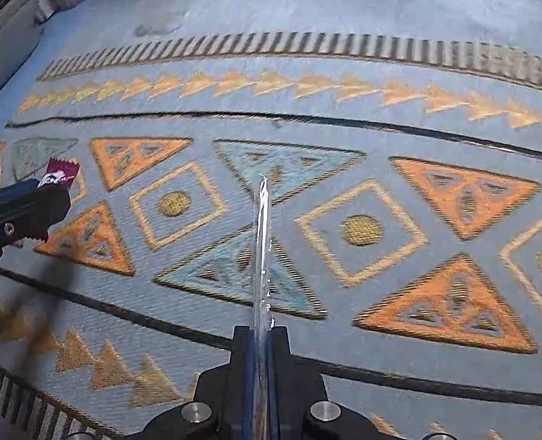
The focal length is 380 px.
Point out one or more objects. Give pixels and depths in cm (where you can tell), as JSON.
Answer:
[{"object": "mat", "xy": [374, 27], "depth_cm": 23.2}, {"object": "candy", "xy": [61, 178]}, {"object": "thin clear plastic strip", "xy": [263, 240]}]

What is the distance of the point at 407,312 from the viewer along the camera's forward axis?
0.487 feet

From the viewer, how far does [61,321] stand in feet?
0.589

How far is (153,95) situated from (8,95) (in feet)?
0.707

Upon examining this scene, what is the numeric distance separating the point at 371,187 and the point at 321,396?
11.7 centimetres

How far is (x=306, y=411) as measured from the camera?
0.077 m

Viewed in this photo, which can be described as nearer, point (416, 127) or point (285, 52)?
point (416, 127)

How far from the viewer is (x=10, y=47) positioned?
311 mm

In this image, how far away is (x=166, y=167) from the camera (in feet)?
0.694

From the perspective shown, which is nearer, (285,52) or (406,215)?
(406,215)

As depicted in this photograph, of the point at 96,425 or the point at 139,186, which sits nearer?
the point at 96,425

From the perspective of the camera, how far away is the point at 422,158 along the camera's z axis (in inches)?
7.11

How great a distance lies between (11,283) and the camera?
19.9 centimetres

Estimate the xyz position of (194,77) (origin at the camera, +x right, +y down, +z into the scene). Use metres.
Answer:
(-0.053, -0.100, 0.245)

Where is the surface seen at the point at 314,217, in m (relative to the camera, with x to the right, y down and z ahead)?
(0.021, -0.001, 0.178)

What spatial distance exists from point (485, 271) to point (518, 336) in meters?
0.034

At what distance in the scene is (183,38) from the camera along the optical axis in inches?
10.75

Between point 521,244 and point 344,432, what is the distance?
0.443 ft
